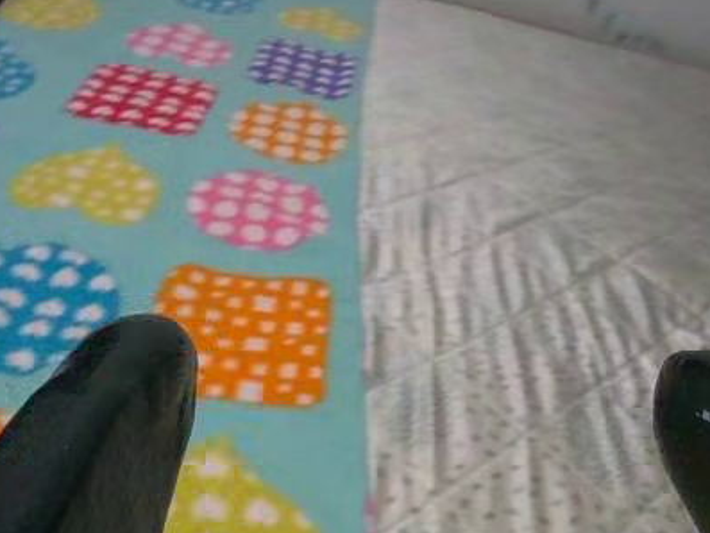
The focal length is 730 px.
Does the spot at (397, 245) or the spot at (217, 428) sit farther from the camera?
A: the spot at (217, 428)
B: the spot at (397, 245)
B

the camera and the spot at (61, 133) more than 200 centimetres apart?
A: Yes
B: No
B

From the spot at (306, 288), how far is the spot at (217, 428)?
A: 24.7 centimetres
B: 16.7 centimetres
B

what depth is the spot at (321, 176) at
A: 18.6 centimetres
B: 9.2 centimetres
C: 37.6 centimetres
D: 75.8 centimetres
D

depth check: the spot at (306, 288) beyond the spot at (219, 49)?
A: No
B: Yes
A

